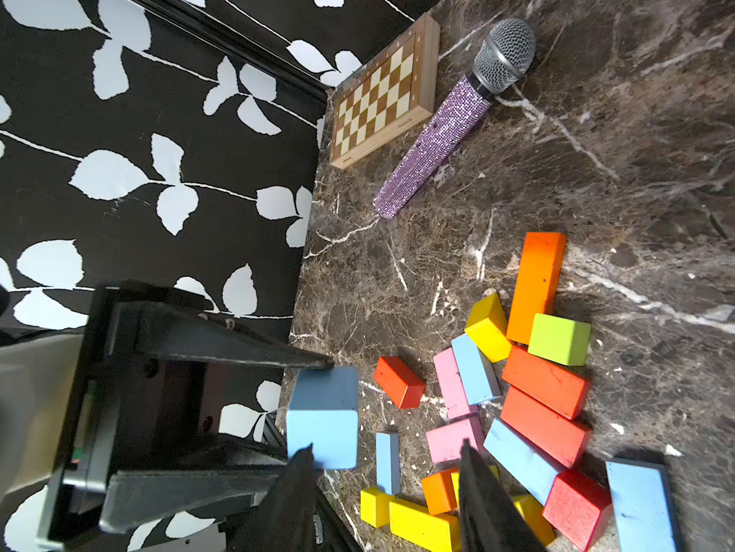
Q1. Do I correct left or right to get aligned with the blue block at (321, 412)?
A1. I'd say left.

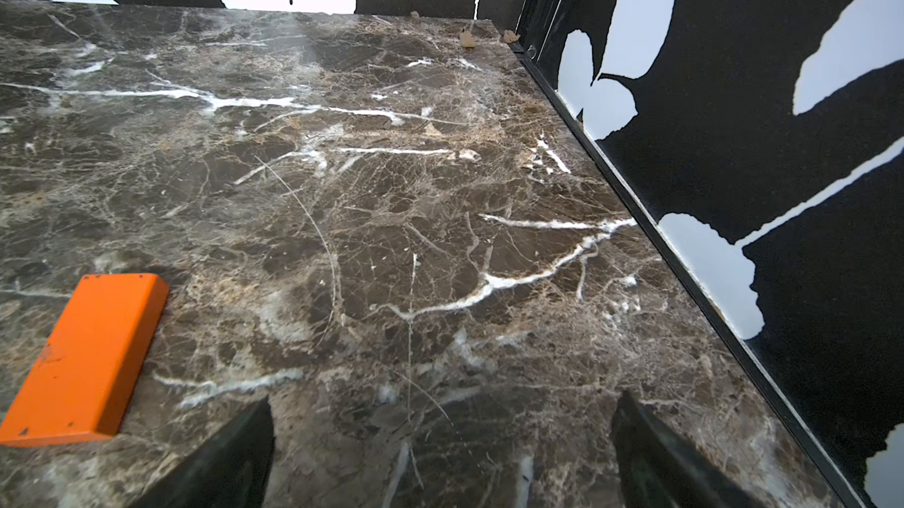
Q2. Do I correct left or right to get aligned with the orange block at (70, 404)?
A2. I'd say left.

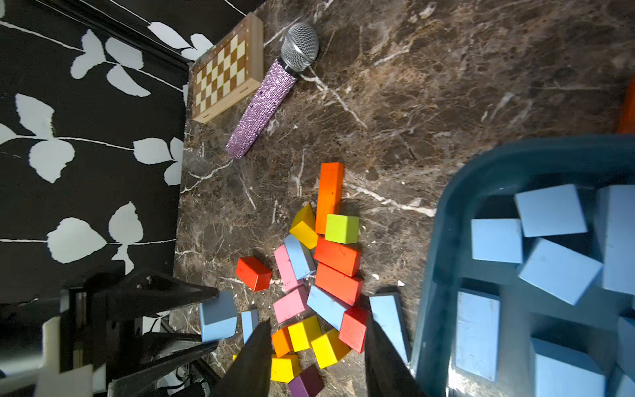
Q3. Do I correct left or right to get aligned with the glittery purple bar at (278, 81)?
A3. I'd say left.

